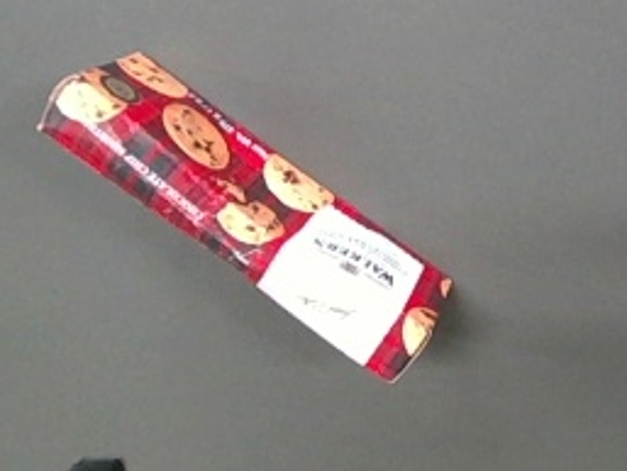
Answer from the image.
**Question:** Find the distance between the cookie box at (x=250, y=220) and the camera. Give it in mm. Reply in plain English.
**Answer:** Its depth is about 507 mm.

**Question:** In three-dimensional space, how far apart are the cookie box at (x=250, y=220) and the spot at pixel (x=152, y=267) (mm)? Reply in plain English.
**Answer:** Close to 105 mm.

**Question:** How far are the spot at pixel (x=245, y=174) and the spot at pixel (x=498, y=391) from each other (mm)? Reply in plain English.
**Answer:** Around 204 mm, point to point.

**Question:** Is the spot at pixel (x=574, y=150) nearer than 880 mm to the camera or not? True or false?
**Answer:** True

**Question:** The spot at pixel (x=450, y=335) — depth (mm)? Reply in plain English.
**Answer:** Estimated at 583 mm.

